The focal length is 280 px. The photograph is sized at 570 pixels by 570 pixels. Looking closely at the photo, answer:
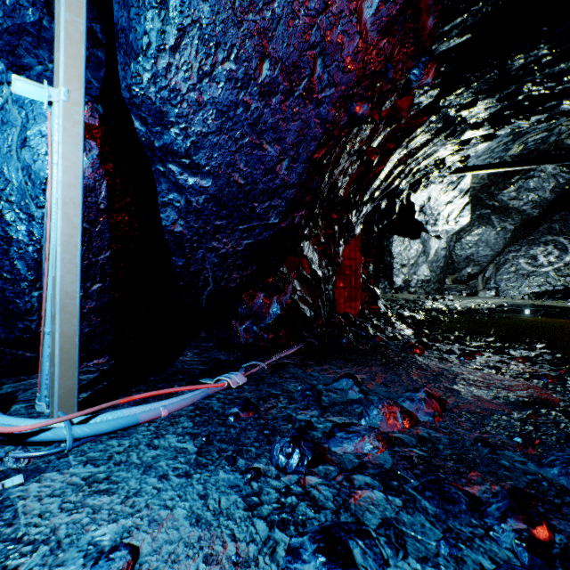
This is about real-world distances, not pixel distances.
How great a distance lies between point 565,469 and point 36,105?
3685mm

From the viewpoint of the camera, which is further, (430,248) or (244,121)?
(430,248)

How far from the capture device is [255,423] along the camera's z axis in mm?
1791

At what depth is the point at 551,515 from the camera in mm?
1064

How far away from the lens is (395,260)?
13297 millimetres

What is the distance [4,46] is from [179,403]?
2686mm

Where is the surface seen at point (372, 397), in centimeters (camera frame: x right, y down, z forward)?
(68, 87, 221)

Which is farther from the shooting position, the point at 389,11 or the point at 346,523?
the point at 389,11

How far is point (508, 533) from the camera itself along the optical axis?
955 millimetres

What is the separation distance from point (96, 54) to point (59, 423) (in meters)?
2.65

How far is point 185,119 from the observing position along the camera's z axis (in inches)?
81.6

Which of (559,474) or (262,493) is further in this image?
(559,474)

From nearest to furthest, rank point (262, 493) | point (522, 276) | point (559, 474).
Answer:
point (262, 493) → point (559, 474) → point (522, 276)

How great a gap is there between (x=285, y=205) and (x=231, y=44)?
127cm

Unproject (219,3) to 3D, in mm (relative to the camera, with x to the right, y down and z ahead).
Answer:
(-380, -1638, 1656)

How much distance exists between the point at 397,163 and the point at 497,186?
13.1 meters

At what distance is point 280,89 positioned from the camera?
2.07m

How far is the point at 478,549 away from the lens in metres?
0.95

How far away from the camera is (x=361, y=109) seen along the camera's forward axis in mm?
2273

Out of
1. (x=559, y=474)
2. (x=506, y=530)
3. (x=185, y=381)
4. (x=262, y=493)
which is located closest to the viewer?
(x=506, y=530)

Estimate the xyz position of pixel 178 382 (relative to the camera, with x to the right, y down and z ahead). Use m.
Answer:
(-0.95, 0.87, 2.55)

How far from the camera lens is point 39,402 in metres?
2.01

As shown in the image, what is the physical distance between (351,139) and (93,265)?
2580 mm
